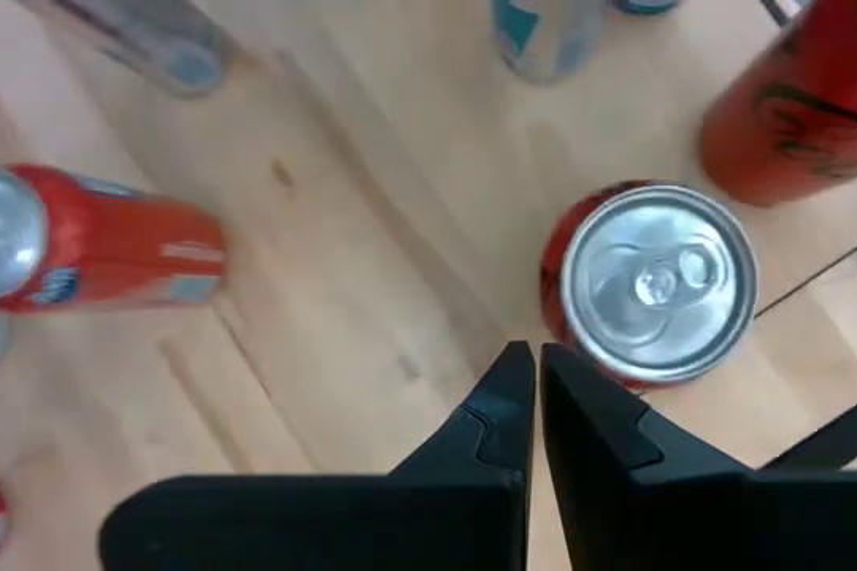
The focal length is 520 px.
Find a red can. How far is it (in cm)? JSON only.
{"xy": [103, 246], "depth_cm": 22.2}
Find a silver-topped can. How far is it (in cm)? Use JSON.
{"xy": [649, 268], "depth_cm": 14.3}
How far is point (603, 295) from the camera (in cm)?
14.4
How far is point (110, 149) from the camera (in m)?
0.330
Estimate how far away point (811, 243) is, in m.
0.259
